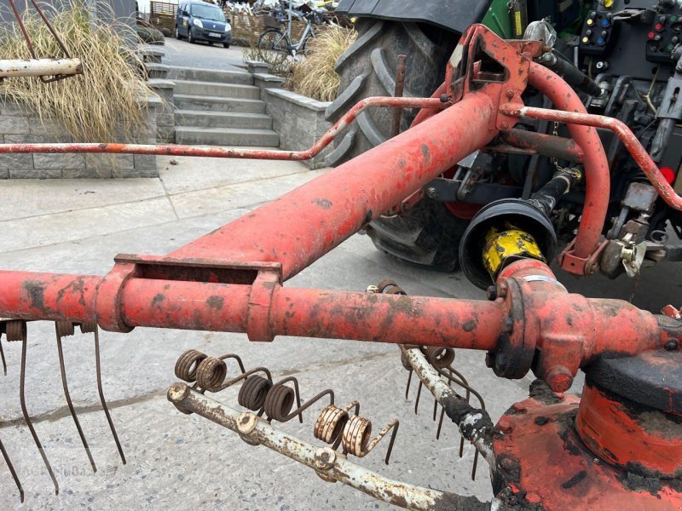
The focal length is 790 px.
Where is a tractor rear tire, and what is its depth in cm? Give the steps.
Position in the image: (376, 123)
Endpoints: (379, 20), (419, 264)
Apparent size = sqrt((419 - 379)**2 + (264 - 20)**2) = 247 px
True size ~ 128.2 cm
Depth = focal length * true size / apparent size = 790 * 128.2 / 247 = 410.0 cm
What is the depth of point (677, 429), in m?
2.080
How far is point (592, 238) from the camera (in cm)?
305.2
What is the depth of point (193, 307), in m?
1.945
